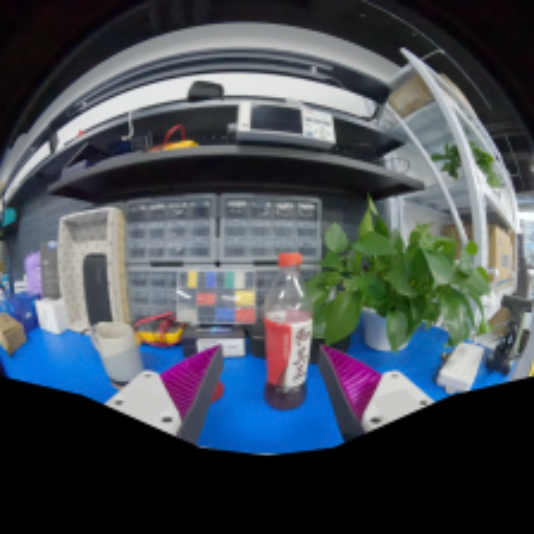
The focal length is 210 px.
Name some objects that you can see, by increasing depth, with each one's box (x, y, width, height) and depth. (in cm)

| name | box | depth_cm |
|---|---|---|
| white cup | [91, 322, 52, 64] | 24.0 |
| black speaker | [83, 255, 29, 69] | 39.9 |
| cardboard box | [181, 324, 65, 34] | 41.9 |
| colorful parts organizer box | [176, 269, 81, 55] | 47.8 |
| clear plastic drawer cabinet | [219, 193, 103, 69] | 54.5 |

